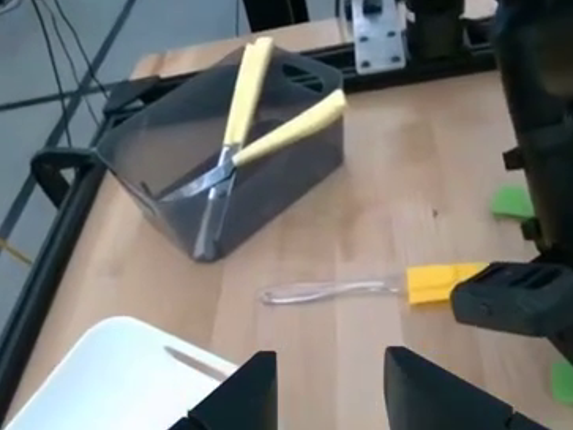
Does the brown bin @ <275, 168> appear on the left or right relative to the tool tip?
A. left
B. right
A
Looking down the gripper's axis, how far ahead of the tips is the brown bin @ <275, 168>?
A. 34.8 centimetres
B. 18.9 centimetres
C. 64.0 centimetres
A
